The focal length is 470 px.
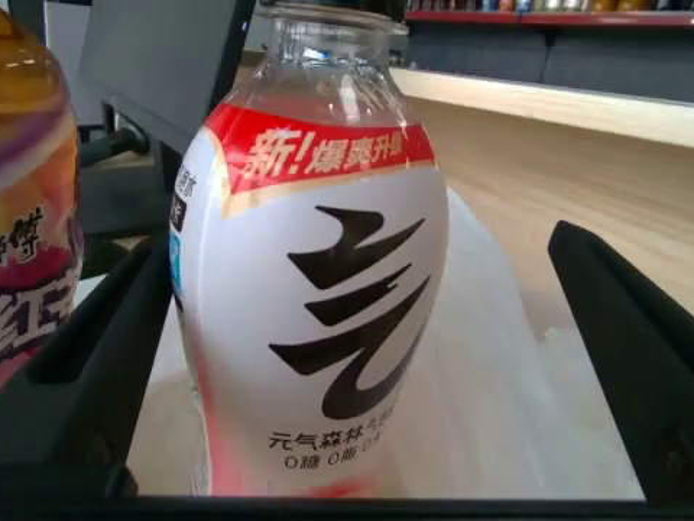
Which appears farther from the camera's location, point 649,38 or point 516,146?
point 649,38

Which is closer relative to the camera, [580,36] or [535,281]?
[535,281]

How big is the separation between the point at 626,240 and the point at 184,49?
339 mm

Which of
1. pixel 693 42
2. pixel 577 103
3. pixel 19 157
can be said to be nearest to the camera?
pixel 19 157

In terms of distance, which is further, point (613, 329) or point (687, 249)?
point (687, 249)

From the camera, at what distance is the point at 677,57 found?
59.14 inches

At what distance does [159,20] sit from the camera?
0.378 m

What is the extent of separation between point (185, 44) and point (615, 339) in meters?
0.336

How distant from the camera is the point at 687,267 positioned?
31.4cm

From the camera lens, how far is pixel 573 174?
35.3cm

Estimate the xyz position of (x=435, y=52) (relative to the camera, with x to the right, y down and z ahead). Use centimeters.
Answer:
(38.3, -90.2, 207.8)

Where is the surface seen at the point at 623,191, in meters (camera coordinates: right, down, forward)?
(0.190, -0.047, 0.331)

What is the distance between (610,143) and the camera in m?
0.327

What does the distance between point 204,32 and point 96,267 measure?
189 millimetres

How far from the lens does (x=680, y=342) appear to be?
8.5cm

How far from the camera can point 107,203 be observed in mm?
460

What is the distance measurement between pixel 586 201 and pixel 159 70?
13.26 inches

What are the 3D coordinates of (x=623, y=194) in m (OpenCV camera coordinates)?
(0.190, -0.045, 0.331)

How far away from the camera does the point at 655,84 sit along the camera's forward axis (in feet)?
5.120

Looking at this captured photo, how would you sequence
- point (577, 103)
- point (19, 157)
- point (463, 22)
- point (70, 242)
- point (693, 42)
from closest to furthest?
point (19, 157)
point (70, 242)
point (577, 103)
point (693, 42)
point (463, 22)

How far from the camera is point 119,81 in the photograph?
446 mm

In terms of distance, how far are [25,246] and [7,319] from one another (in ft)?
0.058

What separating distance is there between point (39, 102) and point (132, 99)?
0.362m
